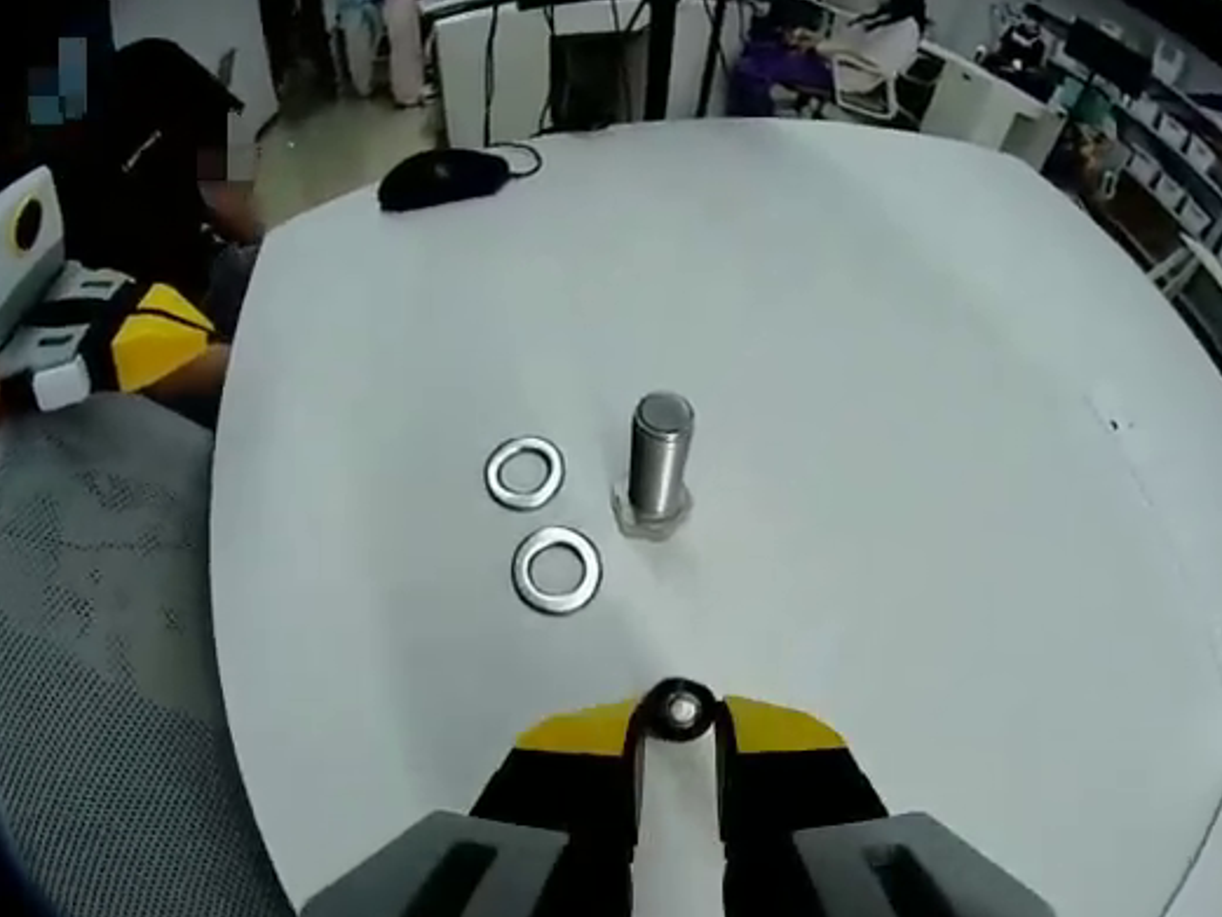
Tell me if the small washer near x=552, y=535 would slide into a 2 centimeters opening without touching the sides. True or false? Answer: False.
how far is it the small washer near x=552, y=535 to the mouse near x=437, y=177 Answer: Roughly 31.3 centimeters.
